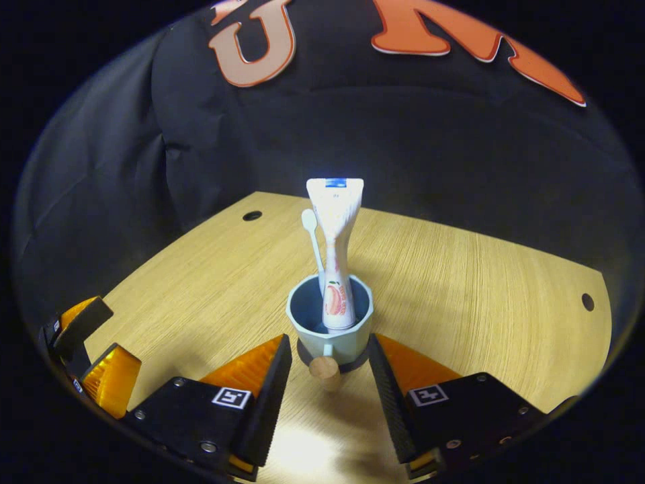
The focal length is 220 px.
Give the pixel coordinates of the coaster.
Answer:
[357,364]

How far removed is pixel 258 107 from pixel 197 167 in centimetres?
41.4

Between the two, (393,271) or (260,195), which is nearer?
(393,271)

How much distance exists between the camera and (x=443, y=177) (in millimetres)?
330

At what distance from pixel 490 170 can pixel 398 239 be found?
237mm

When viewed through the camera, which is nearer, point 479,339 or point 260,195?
point 479,339

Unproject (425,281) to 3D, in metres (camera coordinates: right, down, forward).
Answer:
(0.169, 0.074, 0.319)

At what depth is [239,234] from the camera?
0.496 metres

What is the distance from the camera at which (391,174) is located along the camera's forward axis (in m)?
0.389

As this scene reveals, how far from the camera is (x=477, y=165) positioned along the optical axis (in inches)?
10.63

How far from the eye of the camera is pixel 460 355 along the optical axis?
0.207 m

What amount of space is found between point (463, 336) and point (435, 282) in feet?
0.376

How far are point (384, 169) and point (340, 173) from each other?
0.344 feet

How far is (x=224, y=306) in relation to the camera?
339 mm

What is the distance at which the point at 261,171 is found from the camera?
585 mm

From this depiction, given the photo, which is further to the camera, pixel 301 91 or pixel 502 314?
pixel 301 91

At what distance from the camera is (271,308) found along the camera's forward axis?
0.325 metres

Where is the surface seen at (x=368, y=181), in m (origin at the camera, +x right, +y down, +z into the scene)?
(0.097, -0.145, 0.432)
